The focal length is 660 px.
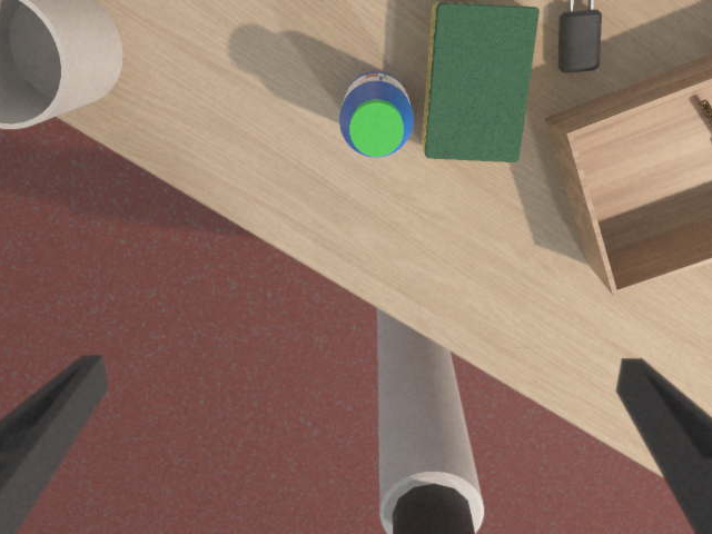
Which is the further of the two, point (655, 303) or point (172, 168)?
point (655, 303)

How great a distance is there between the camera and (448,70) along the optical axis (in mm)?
409

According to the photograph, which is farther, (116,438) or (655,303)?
(116,438)

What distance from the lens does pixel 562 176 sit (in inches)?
18.45

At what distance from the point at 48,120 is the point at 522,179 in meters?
0.98

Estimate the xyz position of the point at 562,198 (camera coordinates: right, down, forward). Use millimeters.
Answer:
(150, -50, 476)

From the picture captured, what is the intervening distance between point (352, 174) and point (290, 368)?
0.93 meters

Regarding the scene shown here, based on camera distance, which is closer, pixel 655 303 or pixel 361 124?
pixel 361 124

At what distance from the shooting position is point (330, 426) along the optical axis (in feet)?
4.60

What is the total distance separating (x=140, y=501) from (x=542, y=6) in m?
1.41

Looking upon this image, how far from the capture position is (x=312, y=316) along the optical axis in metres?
1.30

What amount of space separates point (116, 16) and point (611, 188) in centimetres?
36.0

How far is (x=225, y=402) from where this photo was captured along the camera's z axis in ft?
4.54

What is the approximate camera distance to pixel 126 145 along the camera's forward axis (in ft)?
1.54

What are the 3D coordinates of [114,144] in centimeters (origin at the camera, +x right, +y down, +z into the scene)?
(-17.2, -8.7, 46.9)

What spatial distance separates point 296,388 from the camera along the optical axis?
1.37 metres

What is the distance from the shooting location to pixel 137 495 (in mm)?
1487
